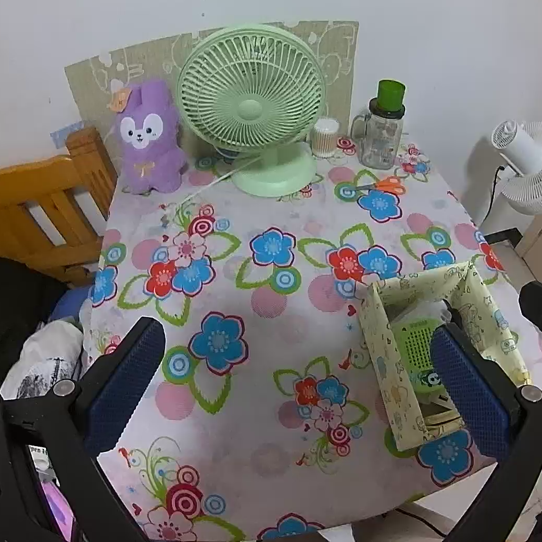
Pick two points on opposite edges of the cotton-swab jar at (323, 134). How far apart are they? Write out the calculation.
Actual span ≈ 9.1 cm
Opposite edges: (321, 158), (325, 117)
Span in pixels = sqrt((325 - 321)^2 + (158 - 117)^2) = 41 px
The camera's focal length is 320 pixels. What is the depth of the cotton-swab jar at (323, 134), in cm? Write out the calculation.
Distance from the camera = focal length * actual span / span in pixels = 320 * 9.1 / 41 = 71.0 cm
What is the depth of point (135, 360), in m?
0.087
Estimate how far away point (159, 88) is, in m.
0.528
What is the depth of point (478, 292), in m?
0.365
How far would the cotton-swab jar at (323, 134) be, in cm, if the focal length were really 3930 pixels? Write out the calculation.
Distance from the camera = focal length * actual span / span in pixels = 3930 * 9.1 / 41 = 872.3 cm
